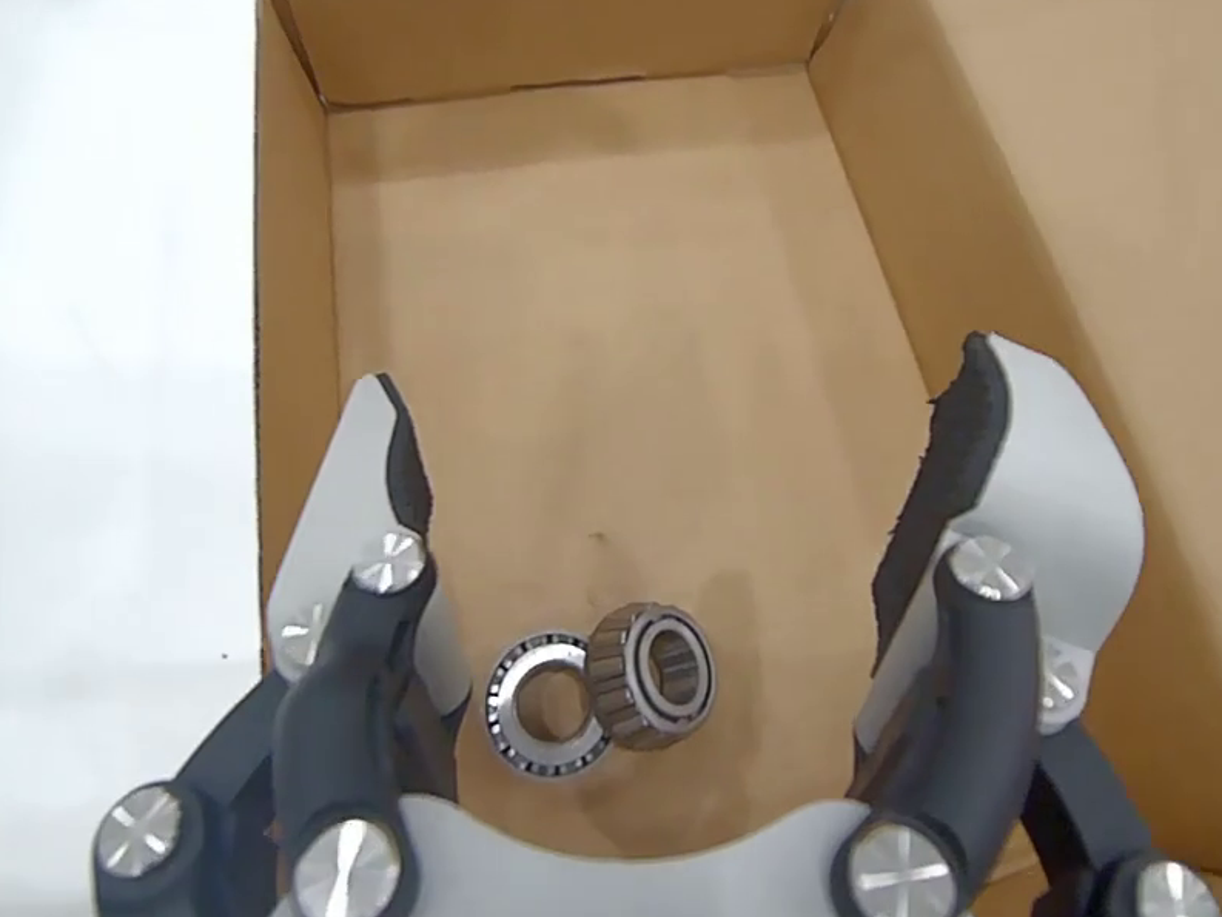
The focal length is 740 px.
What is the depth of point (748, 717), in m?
0.211
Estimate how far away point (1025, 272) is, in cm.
21.3
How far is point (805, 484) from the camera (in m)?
0.240
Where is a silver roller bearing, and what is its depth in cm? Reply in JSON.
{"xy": [652, 672], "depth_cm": 19.0}
